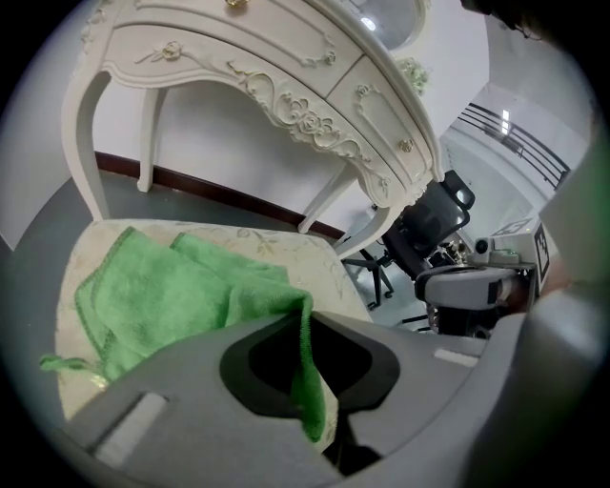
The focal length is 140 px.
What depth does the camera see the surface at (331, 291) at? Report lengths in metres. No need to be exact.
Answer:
approx. 0.18 metres
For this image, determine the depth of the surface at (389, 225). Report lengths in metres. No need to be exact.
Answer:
approx. 0.53 metres
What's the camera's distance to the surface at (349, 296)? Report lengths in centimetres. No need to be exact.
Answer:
approx. 19 centimetres
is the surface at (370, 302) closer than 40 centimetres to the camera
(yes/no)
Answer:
no
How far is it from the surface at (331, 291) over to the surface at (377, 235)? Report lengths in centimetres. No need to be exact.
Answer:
approx. 47 centimetres
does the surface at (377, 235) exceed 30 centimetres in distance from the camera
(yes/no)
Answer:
yes
